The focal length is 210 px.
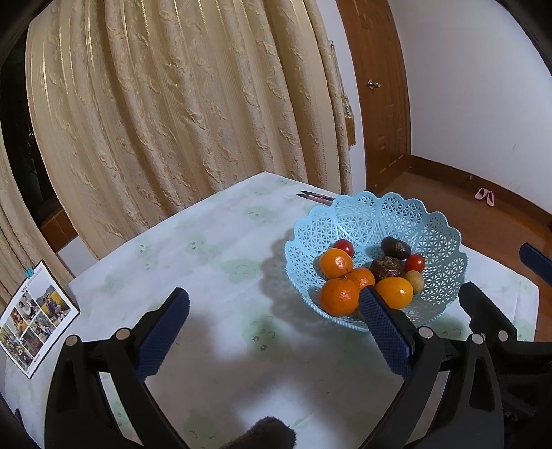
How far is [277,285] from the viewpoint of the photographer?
27.0 centimetres

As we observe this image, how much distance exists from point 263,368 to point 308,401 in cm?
5.9

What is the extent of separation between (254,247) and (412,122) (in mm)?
2383

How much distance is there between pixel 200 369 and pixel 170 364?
4.5cm

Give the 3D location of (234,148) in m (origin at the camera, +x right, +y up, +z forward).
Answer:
(-0.156, 0.309, 0.781)

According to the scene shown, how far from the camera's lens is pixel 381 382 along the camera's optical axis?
0.138 m

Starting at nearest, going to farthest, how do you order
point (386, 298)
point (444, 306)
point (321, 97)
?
1. point (444, 306)
2. point (386, 298)
3. point (321, 97)

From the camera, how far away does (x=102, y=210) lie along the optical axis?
1.746 feet

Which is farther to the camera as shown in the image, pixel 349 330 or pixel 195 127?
pixel 195 127

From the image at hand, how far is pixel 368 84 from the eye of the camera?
1160 mm

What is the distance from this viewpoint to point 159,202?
2.253 ft

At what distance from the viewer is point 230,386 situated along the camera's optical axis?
169 millimetres

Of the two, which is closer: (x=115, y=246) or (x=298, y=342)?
(x=298, y=342)

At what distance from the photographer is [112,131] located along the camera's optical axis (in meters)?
0.481

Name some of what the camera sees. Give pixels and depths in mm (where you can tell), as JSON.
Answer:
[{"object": "light blue lattice basket", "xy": [407, 214], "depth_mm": 261}, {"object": "photo calendar", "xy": [33, 318]}]

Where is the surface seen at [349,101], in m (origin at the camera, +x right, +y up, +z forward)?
(0.477, 0.795, 1.104)

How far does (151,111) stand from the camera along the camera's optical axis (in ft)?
1.797

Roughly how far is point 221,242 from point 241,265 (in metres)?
0.081
